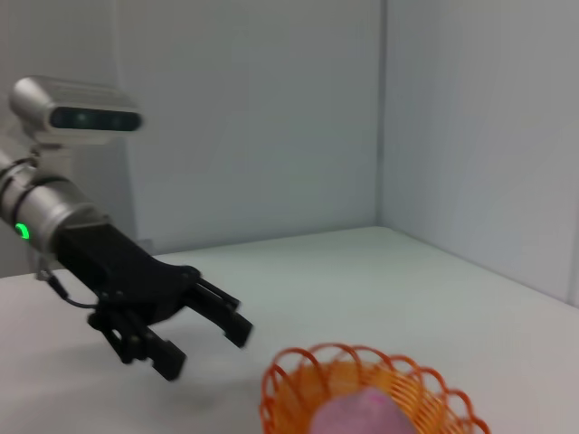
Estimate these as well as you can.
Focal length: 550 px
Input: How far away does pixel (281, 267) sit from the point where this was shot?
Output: 29.7 inches.
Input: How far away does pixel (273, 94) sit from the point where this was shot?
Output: 33.5 inches.
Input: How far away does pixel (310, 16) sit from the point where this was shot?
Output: 33.3 inches.
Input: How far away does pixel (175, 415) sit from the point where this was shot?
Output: 16.4 inches.
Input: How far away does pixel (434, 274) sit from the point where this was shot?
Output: 27.7 inches.
